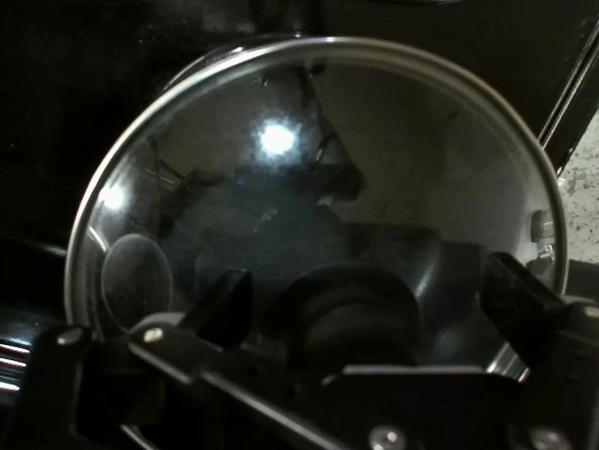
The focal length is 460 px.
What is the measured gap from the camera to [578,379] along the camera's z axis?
0.09 meters

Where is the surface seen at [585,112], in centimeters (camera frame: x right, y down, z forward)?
(16.6, -6.6, 27.6)

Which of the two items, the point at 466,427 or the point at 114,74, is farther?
the point at 114,74

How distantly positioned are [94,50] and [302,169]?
134 mm

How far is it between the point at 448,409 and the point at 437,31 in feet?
0.71

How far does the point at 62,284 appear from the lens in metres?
0.26

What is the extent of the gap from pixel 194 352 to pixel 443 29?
222mm

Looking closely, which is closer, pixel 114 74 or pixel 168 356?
pixel 168 356

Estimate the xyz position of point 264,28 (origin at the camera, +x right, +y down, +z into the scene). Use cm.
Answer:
(-1.8, -10.2, 23.6)

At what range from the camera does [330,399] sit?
80 millimetres

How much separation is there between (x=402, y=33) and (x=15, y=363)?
0.29 metres

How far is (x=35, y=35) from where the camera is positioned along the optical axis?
219 mm

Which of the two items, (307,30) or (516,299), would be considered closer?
(516,299)

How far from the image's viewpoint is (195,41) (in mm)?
233

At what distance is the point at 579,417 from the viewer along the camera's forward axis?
3.01 inches

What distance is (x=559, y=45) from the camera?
0.26 meters

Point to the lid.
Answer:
(312, 219)

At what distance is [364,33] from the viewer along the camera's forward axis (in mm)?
244
